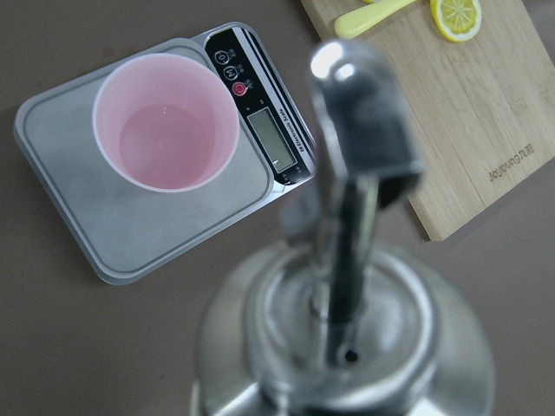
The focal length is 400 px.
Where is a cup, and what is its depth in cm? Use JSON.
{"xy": [166, 119], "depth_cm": 27.8}
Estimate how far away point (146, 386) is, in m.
0.32
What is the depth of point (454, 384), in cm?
13.1
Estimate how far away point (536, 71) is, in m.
0.44
